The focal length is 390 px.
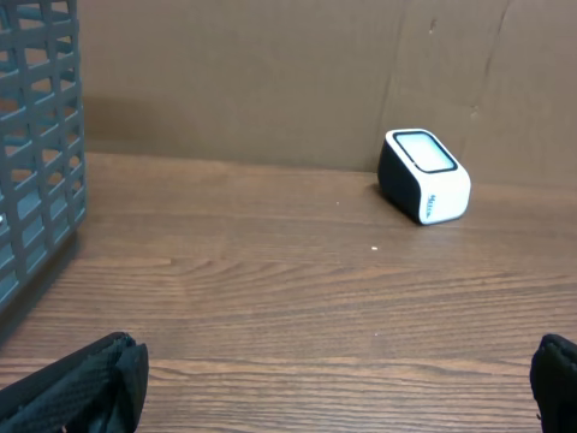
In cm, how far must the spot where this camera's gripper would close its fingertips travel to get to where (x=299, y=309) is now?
25.9

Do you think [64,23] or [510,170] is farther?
[510,170]

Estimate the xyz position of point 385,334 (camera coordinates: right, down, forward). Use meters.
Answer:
(0.084, 0.102, 0.329)

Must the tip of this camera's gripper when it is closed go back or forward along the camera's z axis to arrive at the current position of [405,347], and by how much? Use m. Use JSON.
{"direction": "forward", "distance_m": 0.223}

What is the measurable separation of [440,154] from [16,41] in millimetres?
457

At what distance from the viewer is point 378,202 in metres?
0.541

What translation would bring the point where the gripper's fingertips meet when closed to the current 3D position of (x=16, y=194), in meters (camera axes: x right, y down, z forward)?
(-0.181, -0.048, 0.171)

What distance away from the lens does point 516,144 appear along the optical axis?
2.008 ft

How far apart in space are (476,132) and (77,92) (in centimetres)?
54.7

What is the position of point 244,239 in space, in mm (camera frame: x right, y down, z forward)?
(-47, 26, 438)

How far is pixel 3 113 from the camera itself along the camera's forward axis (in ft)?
0.866

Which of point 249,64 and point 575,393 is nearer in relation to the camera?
point 575,393

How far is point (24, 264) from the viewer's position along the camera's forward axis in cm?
29.5

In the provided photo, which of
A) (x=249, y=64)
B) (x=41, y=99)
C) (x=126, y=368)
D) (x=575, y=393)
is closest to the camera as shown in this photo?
(x=575, y=393)

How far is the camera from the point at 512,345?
0.325 metres

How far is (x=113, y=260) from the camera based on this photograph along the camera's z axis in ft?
1.293

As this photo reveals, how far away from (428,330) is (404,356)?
0.042m

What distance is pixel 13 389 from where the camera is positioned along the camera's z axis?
7.1 centimetres

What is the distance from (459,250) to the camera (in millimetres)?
451

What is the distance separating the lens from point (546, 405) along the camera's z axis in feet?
0.272

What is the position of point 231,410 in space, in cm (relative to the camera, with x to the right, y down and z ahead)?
(-3.7, 13.0, 26.4)

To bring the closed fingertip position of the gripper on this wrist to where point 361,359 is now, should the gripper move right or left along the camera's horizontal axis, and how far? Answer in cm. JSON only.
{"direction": "right", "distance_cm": 5.0}

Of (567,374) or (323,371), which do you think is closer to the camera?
(567,374)

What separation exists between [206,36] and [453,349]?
19.40 inches

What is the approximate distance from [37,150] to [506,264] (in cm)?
46.2

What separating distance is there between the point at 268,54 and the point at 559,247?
0.471m

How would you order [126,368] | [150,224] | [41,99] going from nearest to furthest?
1. [126,368]
2. [41,99]
3. [150,224]
